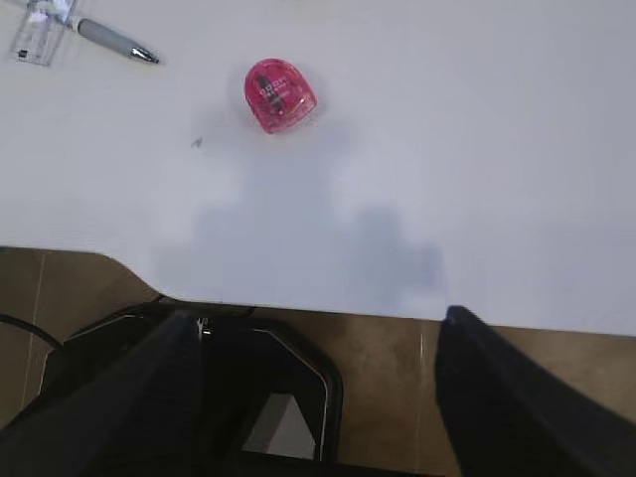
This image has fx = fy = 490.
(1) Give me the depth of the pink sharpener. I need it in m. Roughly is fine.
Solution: 0.29
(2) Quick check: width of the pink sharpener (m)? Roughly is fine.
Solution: 0.04
